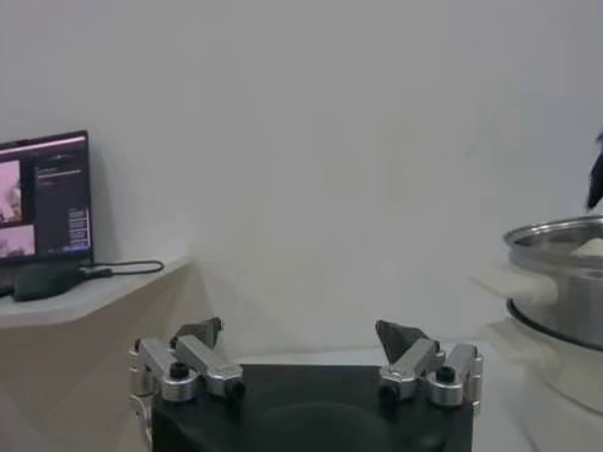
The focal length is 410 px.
Could you work out the distance between point (273, 152) and point (75, 218)?
A) 40 centimeters B) 21 centimeters
A)
Compute the depth of point (273, 152) in camera coordinates.
A) 74 centimeters B) 204 centimeters C) 44 centimeters D) 123 centimeters
A)
How far away from the viewer does point (505, 26) sit?
A) 35 centimeters B) 241 centimeters C) 127 centimeters D) 67 centimeters
D)
Tell me how far into the scene point (247, 58) sits, measured from the camera.
A) 299 centimeters B) 603 centimeters C) 148 centimeters D) 73 centimeters
D)
Roughly how far is point (505, 26) from point (497, 377) in the actual scene?
A) 55 centimeters B) 258 centimeters C) 119 centimeters D) 559 centimeters
A)
Need depth of point (497, 377) from the camera.
A) 57 centimeters B) 118 centimeters
A)
At what distance from the camera does point (75, 218) appear?
A) 19 centimeters B) 9 centimeters C) 75 centimeters D) 38 centimeters
C)
For this image, determine the depth of point (431, 60).
A) 69 centimeters B) 114 centimeters C) 42 centimeters
A)
